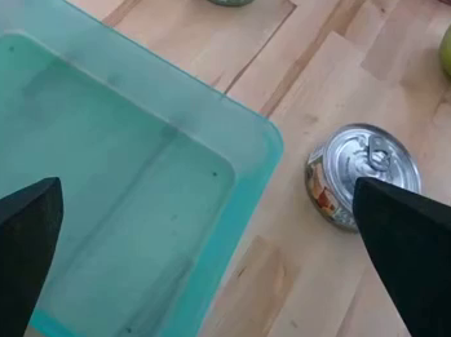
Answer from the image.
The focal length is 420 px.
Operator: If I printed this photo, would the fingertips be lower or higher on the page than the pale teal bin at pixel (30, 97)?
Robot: The fingertips are lower in the photo.
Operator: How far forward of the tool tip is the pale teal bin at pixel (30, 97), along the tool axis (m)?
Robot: 0.23 metres or so.
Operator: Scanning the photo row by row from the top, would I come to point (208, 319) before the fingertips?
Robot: No.
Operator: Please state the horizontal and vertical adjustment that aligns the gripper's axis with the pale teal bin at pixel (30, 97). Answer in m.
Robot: The gripper should go 0.13 metres to the left and 0.04 metres down.
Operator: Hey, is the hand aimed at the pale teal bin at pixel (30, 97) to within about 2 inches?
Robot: no
